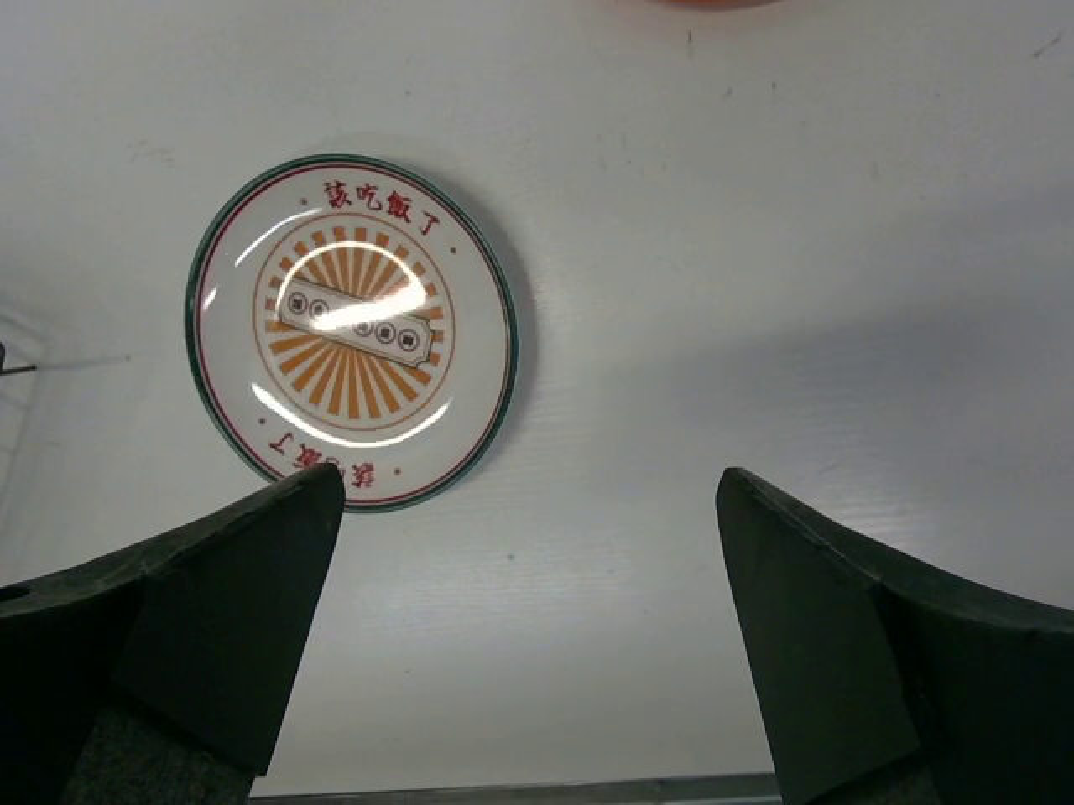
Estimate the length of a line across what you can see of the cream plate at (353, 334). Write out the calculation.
Actual size ≈ 18.1 cm
Opposite edges: (191, 268), (510, 390)
Size in pixels = sqrt((510 - 191)^2 + (390 - 268)^2) = 342 px
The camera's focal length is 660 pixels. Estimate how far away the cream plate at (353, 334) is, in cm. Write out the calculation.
Distance from the camera = focal length * actual size / size in pixels = 660 * 18.1 / 342 = 34.9 cm
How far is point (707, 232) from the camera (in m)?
0.308
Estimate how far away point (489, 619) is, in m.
0.357
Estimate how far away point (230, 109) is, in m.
0.337
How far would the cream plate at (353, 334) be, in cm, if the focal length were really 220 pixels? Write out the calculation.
Distance from the camera = focal length * actual size / size in pixels = 220 * 18.1 / 342 = 11.6 cm
